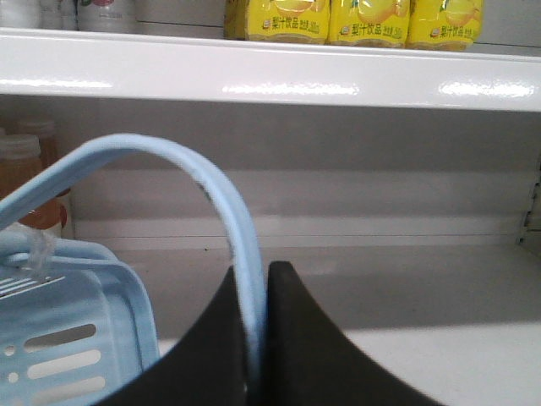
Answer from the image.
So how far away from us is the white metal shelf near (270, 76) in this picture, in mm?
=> 231 mm.
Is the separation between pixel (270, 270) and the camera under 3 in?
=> No.
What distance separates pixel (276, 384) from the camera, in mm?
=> 75 mm.
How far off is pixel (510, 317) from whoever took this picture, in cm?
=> 51.9 cm.
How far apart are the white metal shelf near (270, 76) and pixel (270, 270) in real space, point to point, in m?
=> 0.147 m.
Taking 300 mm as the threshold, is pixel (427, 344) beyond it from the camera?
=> Yes.
